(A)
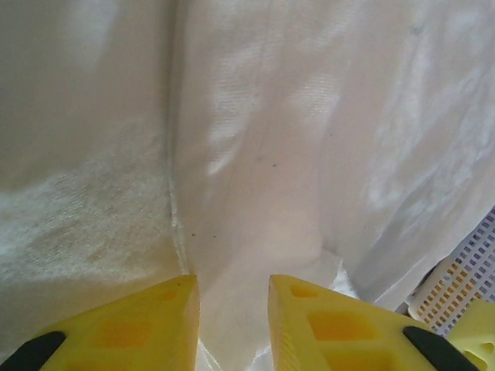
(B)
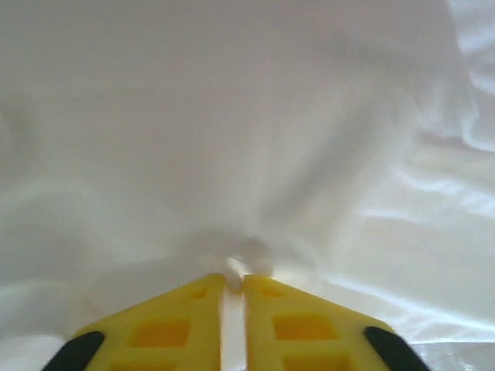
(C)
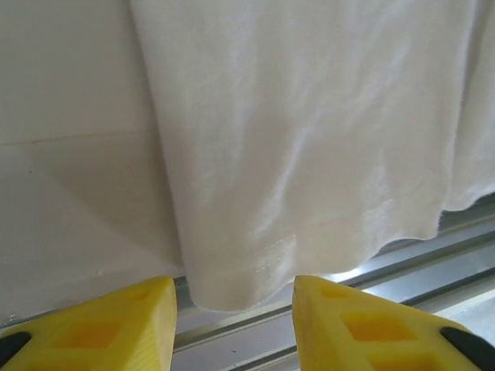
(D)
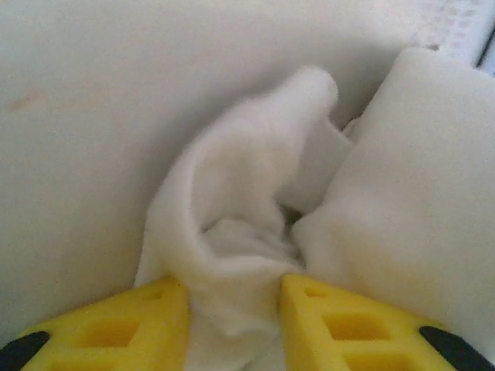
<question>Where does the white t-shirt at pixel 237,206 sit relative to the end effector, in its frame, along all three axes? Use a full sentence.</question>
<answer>Your fingertips get to the white t-shirt at pixel 237,206 if you move the hand 0.1 cm right, 2.3 cm up and 0.5 cm forward.</answer>
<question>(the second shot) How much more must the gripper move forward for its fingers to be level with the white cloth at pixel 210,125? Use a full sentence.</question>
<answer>The white cloth at pixel 210,125 lies ahead of the gripper tips, along the gripper axis, by 4.4 cm.</answer>
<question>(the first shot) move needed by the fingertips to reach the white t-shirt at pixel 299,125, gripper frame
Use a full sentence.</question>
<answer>The fingertips will meet the white t-shirt at pixel 299,125 after a gripper-frame move of 1.9 cm right, 3.6 cm up and 3.0 cm forward.</answer>
